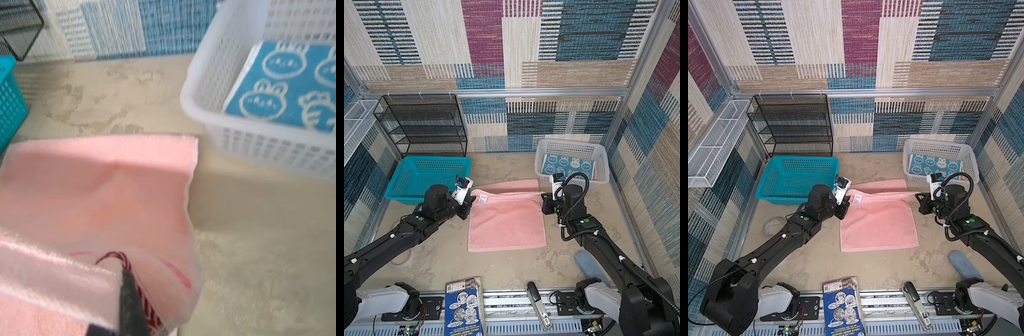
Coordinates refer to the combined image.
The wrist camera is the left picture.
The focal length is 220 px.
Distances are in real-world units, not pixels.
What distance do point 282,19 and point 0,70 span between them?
0.499 meters

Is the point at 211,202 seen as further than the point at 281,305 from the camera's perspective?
Yes

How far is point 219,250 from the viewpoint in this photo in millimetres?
267

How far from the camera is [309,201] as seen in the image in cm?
28.6

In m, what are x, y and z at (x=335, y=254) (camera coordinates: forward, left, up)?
(0.259, -0.158, -0.079)

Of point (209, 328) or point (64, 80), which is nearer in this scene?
point (209, 328)

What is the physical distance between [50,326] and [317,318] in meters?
0.270

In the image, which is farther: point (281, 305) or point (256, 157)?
point (256, 157)

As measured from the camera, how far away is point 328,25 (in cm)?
35.3

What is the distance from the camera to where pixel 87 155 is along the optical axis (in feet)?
1.146

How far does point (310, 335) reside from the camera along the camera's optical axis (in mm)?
228

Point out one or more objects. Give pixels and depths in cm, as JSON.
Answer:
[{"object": "blue rabbit-print towel", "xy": [334, 92], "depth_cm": 31.1}]

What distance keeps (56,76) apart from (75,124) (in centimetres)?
18.4

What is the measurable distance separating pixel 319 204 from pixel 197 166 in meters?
0.133

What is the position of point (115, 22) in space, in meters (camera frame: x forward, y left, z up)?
(0.450, 0.113, 0.294)

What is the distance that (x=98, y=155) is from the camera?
34.6 centimetres

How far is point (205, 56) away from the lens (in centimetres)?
27.0

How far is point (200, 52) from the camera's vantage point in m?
0.274
